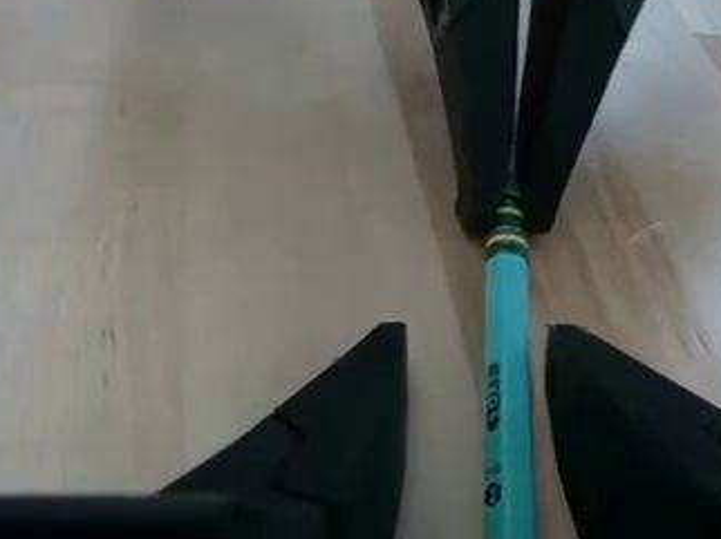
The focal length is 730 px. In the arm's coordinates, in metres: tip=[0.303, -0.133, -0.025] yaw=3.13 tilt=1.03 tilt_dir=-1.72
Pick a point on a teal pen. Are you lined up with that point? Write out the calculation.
Teal pen: at (511, 522)
Spot straight below the gripper: (482, 361)
Gap right in the image ≈ 0.001 m
Gap up in the image ≈ -0.026 m
Image right, in the arm's axes = (cos(yaw), sin(yaw)) = (cos(3.13), sin(3.13)) = (-1.000, 0.012)
Image up, in the arm's axes = (-sin(yaw), cos(yaw)) = (-0.012, -1.000)
Move = gap right · image right + gap up · image up = 0.001 · (-1.000, 0.012) + (-0.026) · (-0.012, -1.000) = (-0.001, 0.026) m
Target = tip + move = (0.303, -0.133) + (-0.001, 0.026) = (0.302, -0.107) m
Length of the move = √((-0.001)² + 0.026²) = 0.026 m
Lined up (within 0.02 m)? 0.026 ≥ 0.02, so no
